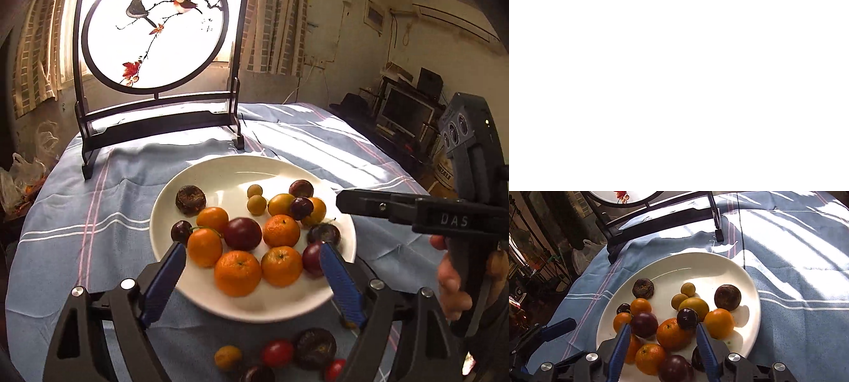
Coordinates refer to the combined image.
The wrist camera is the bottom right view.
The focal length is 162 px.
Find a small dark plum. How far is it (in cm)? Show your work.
Position in the image: (687, 318)
Edge pixels: (682, 329), (692, 309)
Size in pixels = √((692 - 682)² + (329 - 309)²) = 22 px
Real size ≈ 2.7 cm
Distance from the camera = focal length × real size / size in pixels = 162 × 2.7 / 22 = 19.9 cm
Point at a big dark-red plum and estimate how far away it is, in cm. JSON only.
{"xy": [645, 325], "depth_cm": 21.6}
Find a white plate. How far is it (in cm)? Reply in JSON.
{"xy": [749, 343], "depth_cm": 14.4}
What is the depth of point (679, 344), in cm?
19.0
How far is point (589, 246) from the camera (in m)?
1.208
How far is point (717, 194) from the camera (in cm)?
90.5
